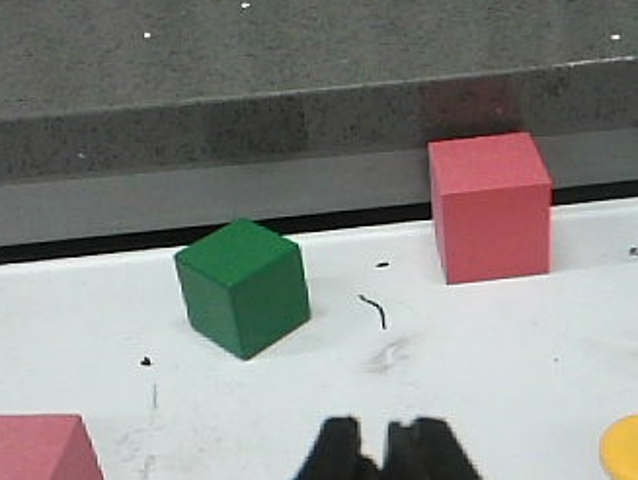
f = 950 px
Prompt: whats closer to the camera the spot at pixel (455, 393) or the spot at pixel (268, 0)
A) the spot at pixel (455, 393)
B) the spot at pixel (268, 0)
Response: A)

Prompt: Estimate the distance from the camera to the spot at pixel (529, 30).
A) 59.0 cm
B) 32.8 cm
Response: A)

Prompt: Is it the case that the spot at pixel (235, 379) lies farther from the camera than the spot at pixel (527, 32)?
A) Yes
B) No
Response: B)

Prompt: The spot at pixel (611, 365) vs the spot at pixel (523, 276), which is nearer the lens?
A) the spot at pixel (611, 365)
B) the spot at pixel (523, 276)
Response: A)

Prompt: Can you estimate how far the spot at pixel (529, 30) is from the spot at pixel (455, 393)?
A) 25.0 cm
B) 69.8 cm
C) 15.0 cm
D) 41.8 cm
Response: A)

